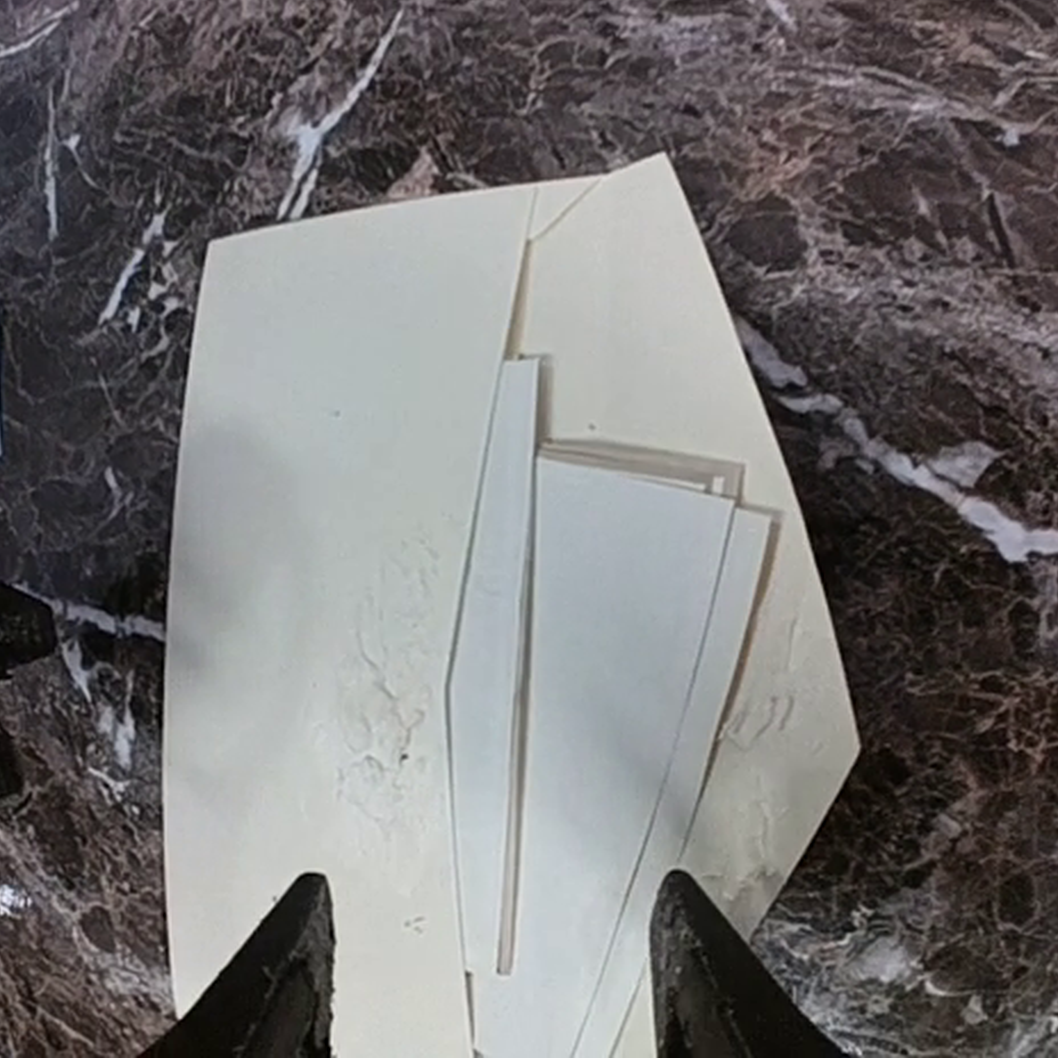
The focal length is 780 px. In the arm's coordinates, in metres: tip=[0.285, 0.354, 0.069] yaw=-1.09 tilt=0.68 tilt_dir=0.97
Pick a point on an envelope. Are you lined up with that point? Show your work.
Envelope: pixel (356, 334)
Going straight down, the gripper lands at: (592, 818)
Error right in the picture: about -0.055 m
Error up in the picture: about 0.105 m
Picture right, in the arm's axes = (cos(yaw), sin(yaw)) = (cos(-1.09), sin(-1.09)) = (0.462, -0.887)
Picture up, in the arm's axes = (-sin(yaw), cos(yaw)) = (0.887, 0.462)
Move = error right * picture right + error up * picture up = -0.055 * (0.462, -0.887) + 0.105 * (0.887, 0.462) = (0.068, 0.097) m
New position = tip + move = (0.285, 0.354) + (0.068, 0.097) = (0.353, 0.451) m
Length of the move = sqrt(0.068^2 + 0.097^2) = 0.118 m
Lined up (within 0.02 m)? 0.118 >= 0.02, so no
